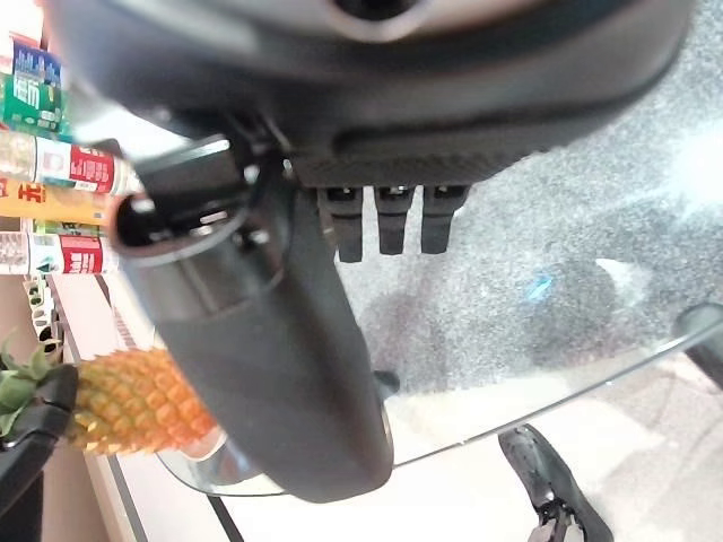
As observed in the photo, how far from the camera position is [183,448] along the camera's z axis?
10.93 inches

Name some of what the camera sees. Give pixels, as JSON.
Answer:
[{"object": "pineapple", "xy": [139, 402]}]

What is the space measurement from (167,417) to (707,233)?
52.7cm

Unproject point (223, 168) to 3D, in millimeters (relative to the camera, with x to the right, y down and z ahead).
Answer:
(-20, -17, 51)

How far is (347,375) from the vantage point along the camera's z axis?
0.222 ft

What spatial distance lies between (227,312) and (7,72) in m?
0.512

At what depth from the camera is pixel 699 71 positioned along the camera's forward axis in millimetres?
339

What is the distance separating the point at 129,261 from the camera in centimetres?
4.9

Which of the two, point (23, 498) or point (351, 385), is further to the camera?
point (23, 498)

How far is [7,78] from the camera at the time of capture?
1.111ft

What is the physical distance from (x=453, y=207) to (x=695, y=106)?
40.2 cm

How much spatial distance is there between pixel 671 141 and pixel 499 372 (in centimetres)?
32.6

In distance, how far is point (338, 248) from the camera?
0.149 m

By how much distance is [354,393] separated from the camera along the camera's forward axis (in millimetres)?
70

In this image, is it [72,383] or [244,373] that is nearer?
[244,373]

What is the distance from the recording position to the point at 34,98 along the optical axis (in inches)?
14.07

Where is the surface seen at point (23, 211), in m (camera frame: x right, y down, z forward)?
(-0.386, -0.080, 0.389)

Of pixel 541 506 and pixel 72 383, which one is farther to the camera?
pixel 541 506
